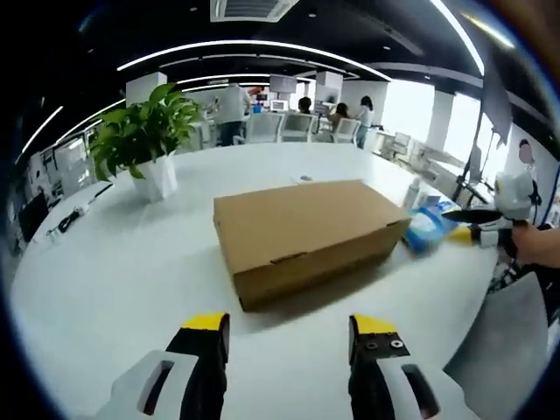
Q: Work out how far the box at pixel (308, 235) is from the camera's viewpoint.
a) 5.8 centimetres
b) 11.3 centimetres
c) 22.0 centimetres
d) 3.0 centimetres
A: c)
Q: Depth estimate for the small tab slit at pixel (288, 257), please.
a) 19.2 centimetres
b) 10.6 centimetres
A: a)
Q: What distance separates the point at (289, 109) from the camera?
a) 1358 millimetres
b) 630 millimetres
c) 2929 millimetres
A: c)
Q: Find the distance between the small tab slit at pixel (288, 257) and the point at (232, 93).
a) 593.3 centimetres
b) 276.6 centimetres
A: b)
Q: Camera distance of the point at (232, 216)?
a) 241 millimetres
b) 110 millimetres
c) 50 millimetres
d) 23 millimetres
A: a)
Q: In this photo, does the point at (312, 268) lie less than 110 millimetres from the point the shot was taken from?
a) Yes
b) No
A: b)
